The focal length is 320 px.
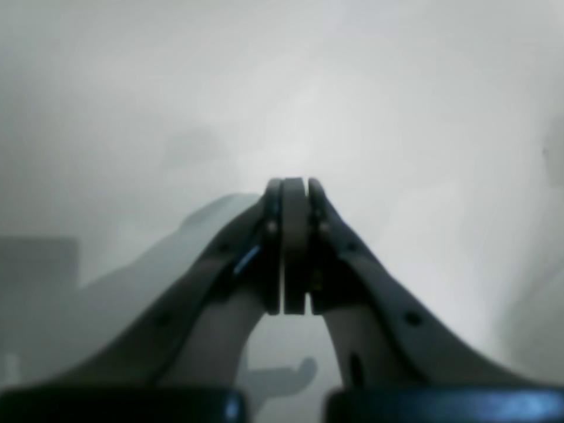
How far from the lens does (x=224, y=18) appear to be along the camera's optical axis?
0.436 ft

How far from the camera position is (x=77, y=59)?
0.404 ft

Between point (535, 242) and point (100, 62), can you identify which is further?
point (535, 242)

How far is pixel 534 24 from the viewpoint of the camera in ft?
0.54

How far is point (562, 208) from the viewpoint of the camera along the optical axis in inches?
6.88

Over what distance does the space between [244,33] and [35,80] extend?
0.268ft

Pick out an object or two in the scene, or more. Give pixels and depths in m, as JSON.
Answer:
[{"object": "table", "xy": [321, 89], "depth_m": 0.143}]

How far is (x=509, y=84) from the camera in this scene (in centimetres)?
16.3

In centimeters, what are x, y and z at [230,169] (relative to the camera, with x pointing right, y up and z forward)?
(-2.2, 1.8, 13.7)

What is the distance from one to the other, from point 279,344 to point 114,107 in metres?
0.12

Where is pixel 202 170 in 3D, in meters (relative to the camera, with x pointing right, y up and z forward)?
(-0.033, 0.017, 0.135)

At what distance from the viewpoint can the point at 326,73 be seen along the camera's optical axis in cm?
14.3

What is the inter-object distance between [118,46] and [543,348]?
263 mm

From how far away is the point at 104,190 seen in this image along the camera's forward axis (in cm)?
12.8

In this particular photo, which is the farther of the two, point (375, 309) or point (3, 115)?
point (3, 115)

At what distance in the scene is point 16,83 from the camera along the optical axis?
120 mm

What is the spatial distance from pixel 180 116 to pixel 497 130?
0.16m

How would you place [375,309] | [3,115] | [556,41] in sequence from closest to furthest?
[375,309] < [3,115] < [556,41]
